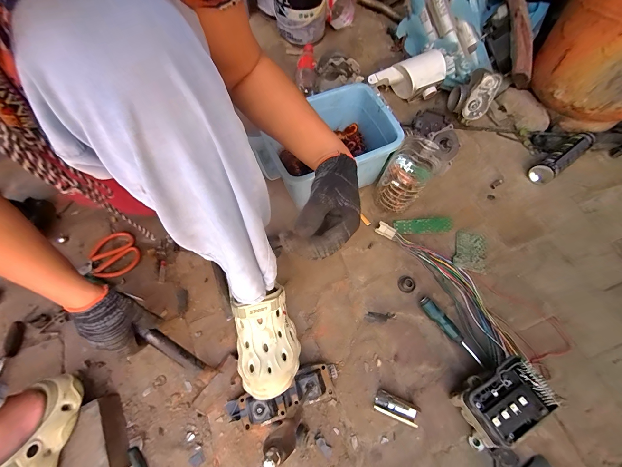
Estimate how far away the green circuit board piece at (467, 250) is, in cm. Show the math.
Opposite edges: (465, 229), (465, 269)
Physical size ≈ 9.1 cm
Size in pixels = 269 - 229 = 40 px
Focal length ≈ 270 px
Distance from the camera = focal length · physical size / size in pixels = 270 · 9.1 / 40 = 61.4 cm
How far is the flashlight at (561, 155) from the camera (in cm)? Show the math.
Opposite edges: (531, 181), (593, 133)
Physical size ≈ 19.9 cm
Size in pixels = √((593 - 531)² + (181 - 133)²) = 78 px
Distance from the camera = focal length · physical size / size in pixels = 270 · 19.9 / 78 = 68.9 cm
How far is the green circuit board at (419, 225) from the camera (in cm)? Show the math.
Opposite edges: (392, 226), (452, 224)
Physical size ≈ 14.1 cm
Size in pixels = √((452 - 392)² + (226 - 224)²) = 60 px
Distance from the camera = focal length · physical size / size in pixels = 270 · 14.1 / 60 = 63.5 cm
